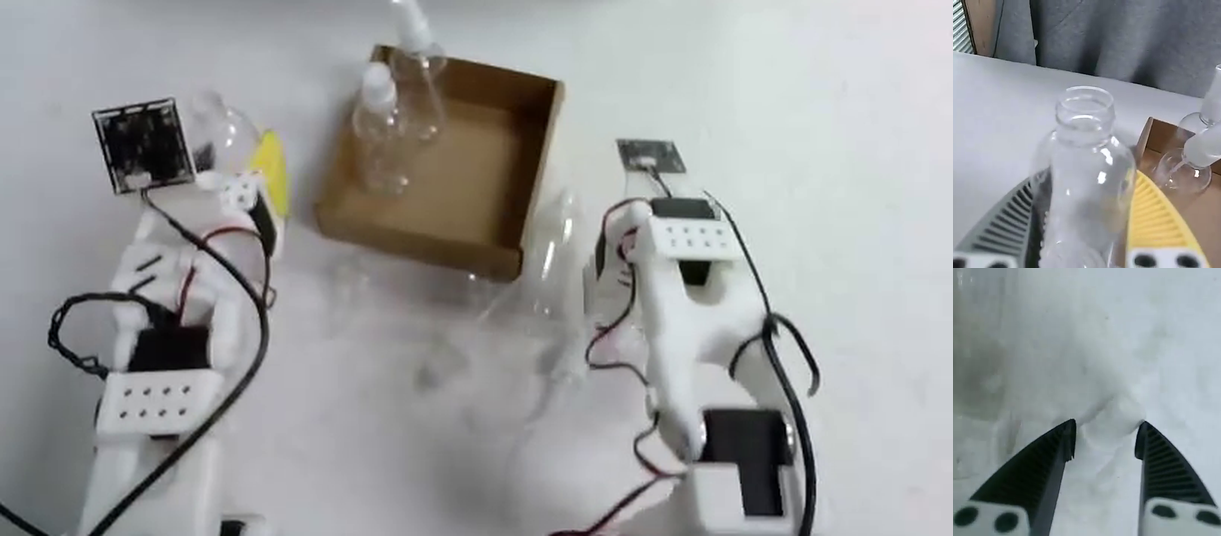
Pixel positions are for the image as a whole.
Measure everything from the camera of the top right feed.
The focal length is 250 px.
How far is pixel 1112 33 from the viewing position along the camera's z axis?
1.192 feet

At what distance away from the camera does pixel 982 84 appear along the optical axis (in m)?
0.400

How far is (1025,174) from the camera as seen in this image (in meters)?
0.290

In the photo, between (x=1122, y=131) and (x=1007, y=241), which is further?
(x=1122, y=131)

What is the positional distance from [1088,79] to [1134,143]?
0.162 m

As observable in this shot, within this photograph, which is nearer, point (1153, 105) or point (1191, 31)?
point (1191, 31)

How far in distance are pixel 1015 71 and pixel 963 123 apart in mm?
145

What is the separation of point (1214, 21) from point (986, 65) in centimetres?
35.6

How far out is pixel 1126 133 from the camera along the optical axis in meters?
0.363

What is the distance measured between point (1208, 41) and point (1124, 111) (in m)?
0.145

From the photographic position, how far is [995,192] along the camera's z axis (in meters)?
0.269

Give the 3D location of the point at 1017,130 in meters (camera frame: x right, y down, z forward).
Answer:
(-0.094, -0.005, 0.339)

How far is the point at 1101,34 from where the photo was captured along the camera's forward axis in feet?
1.209

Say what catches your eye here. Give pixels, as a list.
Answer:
- capped bottles [1206,148]

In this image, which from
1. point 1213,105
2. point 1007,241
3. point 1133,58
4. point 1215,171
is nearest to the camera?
point 1007,241

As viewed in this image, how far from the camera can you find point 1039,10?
1.249 feet

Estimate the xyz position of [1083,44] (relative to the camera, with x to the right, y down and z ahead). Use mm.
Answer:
(-5, -138, 388)

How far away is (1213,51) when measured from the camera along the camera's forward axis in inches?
13.75
